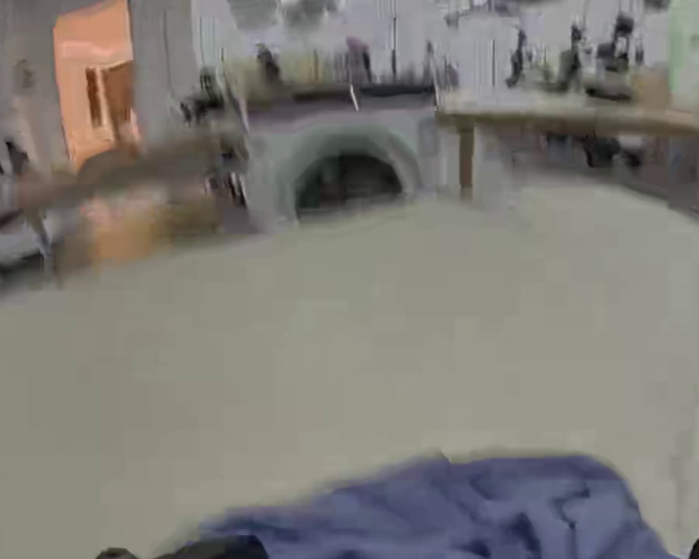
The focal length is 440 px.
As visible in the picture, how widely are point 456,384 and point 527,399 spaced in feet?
0.280

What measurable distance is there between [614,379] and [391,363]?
282 mm

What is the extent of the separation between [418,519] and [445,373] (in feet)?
0.769

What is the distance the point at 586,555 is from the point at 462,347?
34.2cm

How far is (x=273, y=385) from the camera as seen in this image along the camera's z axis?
53.0 centimetres

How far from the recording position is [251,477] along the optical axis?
401mm

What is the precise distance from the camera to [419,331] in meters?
0.602

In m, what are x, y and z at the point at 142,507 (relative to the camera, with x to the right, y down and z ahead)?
(-0.221, 0.212, 0.377)

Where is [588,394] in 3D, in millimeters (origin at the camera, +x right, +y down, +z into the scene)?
(273, 132, 439)

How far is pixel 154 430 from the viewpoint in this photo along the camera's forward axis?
0.476 metres

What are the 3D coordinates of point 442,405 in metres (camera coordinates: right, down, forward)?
(0.100, 0.140, 0.463)

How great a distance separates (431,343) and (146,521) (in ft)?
1.337

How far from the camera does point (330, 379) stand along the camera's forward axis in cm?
52.7

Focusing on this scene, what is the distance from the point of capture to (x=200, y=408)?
0.503 metres

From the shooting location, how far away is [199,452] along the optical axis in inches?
17.29

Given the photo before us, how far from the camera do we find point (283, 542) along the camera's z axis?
0.976 ft

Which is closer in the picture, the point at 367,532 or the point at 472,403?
the point at 367,532

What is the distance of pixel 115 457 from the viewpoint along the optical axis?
440 millimetres

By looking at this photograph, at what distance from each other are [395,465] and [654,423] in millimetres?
290
